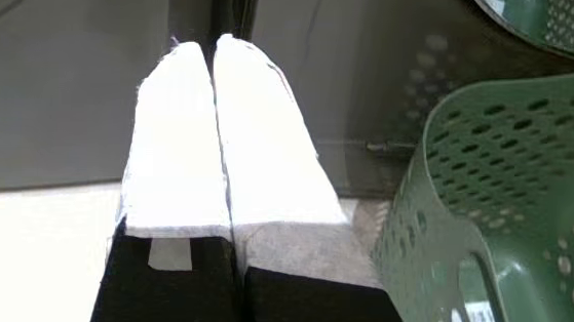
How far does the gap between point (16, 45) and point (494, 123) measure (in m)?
0.417

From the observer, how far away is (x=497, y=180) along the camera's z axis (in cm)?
71.7

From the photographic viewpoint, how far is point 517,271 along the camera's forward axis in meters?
0.830

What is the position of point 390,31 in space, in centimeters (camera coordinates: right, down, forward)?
(7.9, -10.5, 55.0)

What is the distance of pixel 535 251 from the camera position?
82.5 centimetres

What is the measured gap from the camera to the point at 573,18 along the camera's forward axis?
21.28 inches

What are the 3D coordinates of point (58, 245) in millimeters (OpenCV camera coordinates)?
(-266, 99, 749)

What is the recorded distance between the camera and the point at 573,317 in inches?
31.46

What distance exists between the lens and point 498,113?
60.7 centimetres

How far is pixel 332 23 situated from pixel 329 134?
18.0cm

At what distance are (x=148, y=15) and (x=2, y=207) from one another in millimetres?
361

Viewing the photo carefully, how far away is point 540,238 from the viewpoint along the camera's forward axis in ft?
2.663

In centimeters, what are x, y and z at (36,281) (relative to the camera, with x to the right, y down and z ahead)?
(-28.2, 13.7, 72.5)

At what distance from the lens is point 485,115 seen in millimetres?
602

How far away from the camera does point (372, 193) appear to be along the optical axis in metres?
0.822
